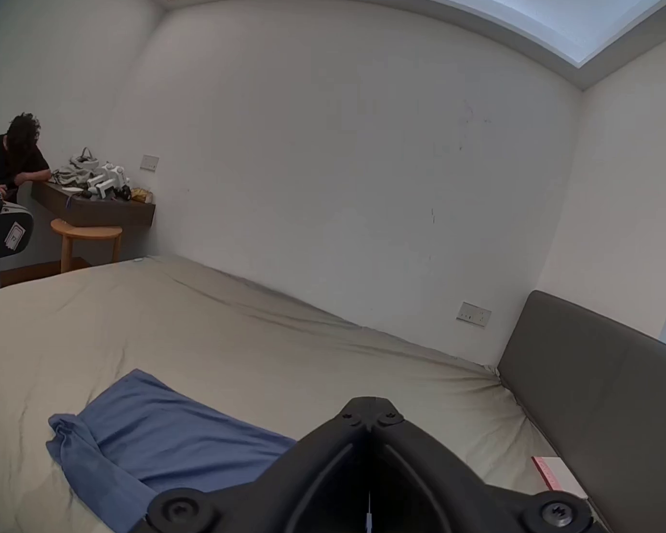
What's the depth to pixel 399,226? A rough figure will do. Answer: 1.3m
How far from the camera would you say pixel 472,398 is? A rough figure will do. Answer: 0.9m
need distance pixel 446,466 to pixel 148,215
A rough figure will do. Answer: 2.0m
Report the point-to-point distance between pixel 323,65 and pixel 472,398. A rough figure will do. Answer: 1.8m
